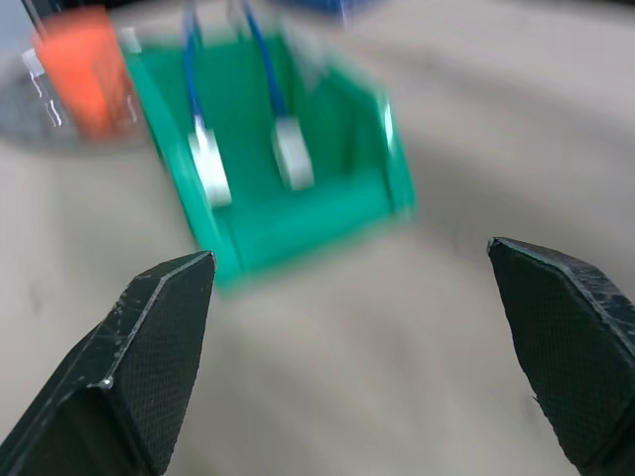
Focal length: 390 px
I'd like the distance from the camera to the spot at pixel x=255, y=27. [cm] 25.8 centimeters
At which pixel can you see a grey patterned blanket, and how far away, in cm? No grey patterned blanket in view, so I can't say.
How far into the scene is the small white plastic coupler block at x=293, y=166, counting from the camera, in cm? 25.1 centimeters
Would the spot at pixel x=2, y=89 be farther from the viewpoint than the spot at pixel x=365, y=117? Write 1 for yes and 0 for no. 1
